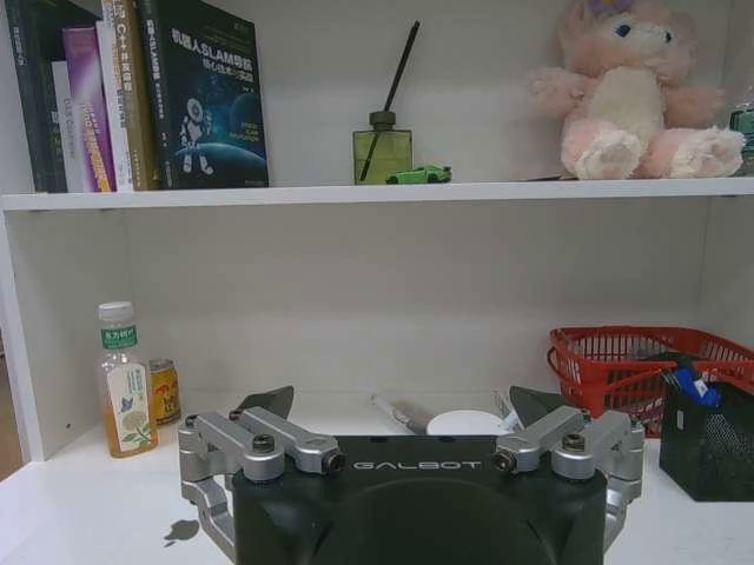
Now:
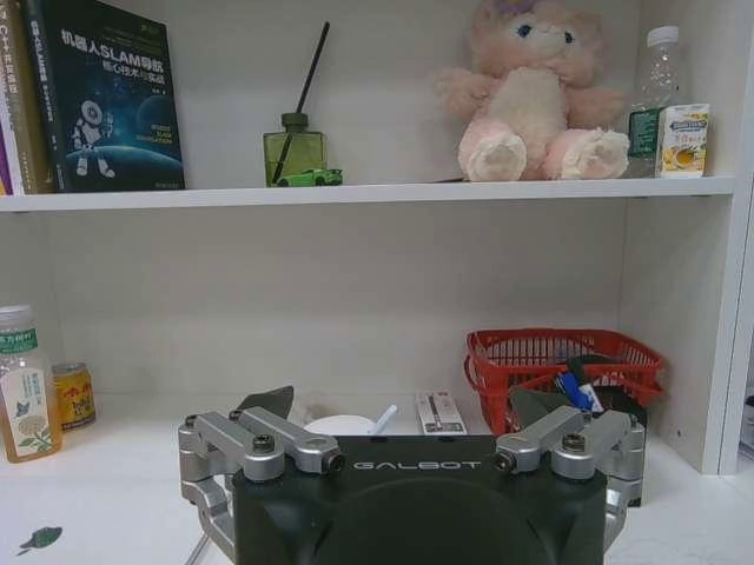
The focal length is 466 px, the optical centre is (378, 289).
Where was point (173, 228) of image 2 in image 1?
[254, 226]
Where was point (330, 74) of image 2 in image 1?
[416, 73]
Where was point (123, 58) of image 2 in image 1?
[219, 56]
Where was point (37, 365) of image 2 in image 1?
[137, 361]
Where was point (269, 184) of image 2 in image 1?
[357, 181]
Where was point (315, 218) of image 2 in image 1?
[397, 216]
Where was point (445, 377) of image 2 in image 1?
[523, 374]
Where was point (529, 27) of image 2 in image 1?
[628, 27]
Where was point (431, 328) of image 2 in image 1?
[510, 326]
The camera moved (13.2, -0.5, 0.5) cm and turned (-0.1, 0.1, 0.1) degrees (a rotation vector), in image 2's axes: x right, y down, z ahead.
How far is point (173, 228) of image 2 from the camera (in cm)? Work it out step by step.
Same point in image 1: (254, 226)
Lens distortion: small
With the camera's turn undone = (254, 226) rotated by (0.1, -0.1, -0.1) degrees = (253, 225)
Disparity in x = 253 - 173 = 80 px
Pixels from centre = 253 - 378 = -125 px
Depth = (focal length * move right - pixels from centre * move ahead) / disparity = (466 * 13.2 - (-125) * 0.5) / 80 = (6151.2 - (-62.5)) / 80 = 6213.7 / 80 = 77.7 cm
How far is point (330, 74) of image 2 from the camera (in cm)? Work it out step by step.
Same point in image 1: (416, 73)
Lens distortion: small
With the camera's turn undone = (416, 73) rotated by (0.1, -0.1, -0.1) degrees = (415, 72)
Disparity in x = 415 - 330 = 85 px
Pixels from centre = 415 - 378 = 37 px
Depth = (focal length * move right - pixels from centre * move ahead) / disparity = (466 * 13.2 - 37 * 0.5) / 85 = (6151.2 - 18.5) / 85 = 6132.7 / 85 = 72.1 cm
